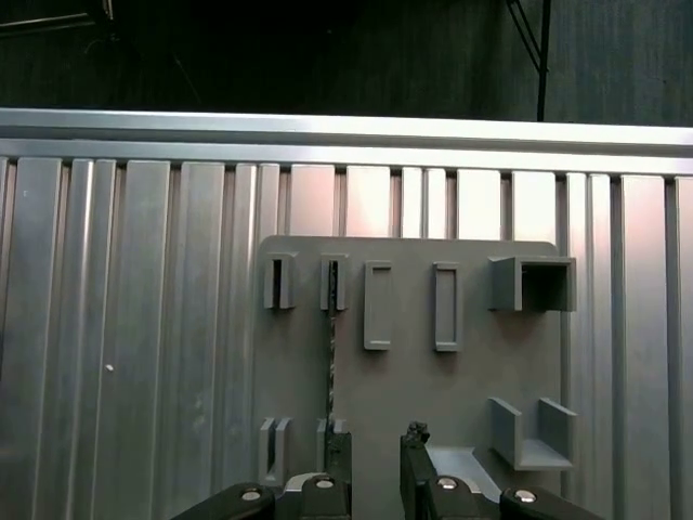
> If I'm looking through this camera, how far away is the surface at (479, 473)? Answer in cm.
Depth: 25.3 cm.
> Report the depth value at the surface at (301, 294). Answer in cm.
The surface at (301, 294) sits about 29.4 cm away.
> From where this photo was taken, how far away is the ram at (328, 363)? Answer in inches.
11.4 in or so.
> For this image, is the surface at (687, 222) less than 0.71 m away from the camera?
Yes
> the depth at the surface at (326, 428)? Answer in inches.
I'd say 10.8 in.
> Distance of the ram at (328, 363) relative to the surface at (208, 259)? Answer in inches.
Close to 4.4 in.
